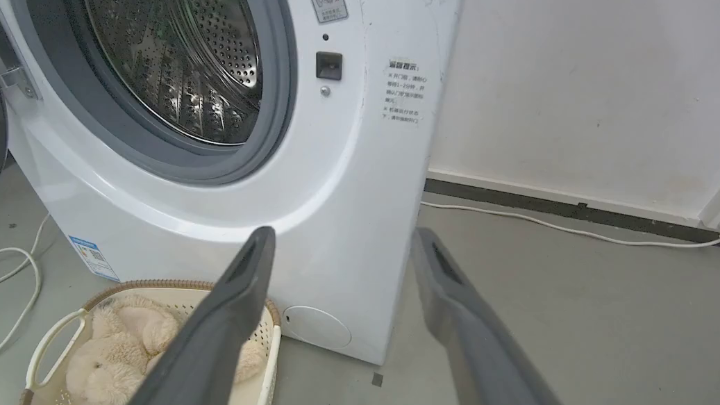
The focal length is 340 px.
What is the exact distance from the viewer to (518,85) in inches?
30.09

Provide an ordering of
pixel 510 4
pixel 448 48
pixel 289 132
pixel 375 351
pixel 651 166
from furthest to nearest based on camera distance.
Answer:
pixel 651 166 → pixel 510 4 → pixel 375 351 → pixel 289 132 → pixel 448 48

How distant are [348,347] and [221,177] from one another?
1.086ft

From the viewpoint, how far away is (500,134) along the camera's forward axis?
32.77 inches

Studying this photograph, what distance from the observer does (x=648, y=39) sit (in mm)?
661

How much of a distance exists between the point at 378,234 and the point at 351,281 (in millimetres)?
95

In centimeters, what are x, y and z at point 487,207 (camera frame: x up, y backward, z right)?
(-1.3, -91.8, 32.9)

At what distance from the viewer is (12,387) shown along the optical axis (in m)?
0.489

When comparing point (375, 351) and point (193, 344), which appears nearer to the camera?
point (193, 344)

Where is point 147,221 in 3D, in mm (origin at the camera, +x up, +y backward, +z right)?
(-28, -473, -313)

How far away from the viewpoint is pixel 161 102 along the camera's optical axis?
48.9 cm

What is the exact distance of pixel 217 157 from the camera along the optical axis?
0.434m

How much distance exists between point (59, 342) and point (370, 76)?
0.711m

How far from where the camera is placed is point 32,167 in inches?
18.67

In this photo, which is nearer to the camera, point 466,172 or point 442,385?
point 442,385

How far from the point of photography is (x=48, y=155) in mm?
445

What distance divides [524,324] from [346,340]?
14.27 inches

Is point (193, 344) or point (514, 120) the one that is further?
point (514, 120)

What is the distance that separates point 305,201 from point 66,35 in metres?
0.365

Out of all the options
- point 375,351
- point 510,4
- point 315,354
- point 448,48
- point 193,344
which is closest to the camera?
point 193,344

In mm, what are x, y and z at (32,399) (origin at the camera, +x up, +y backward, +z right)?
(-238, -355, -395)

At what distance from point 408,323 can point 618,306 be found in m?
0.433

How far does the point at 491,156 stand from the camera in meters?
0.869
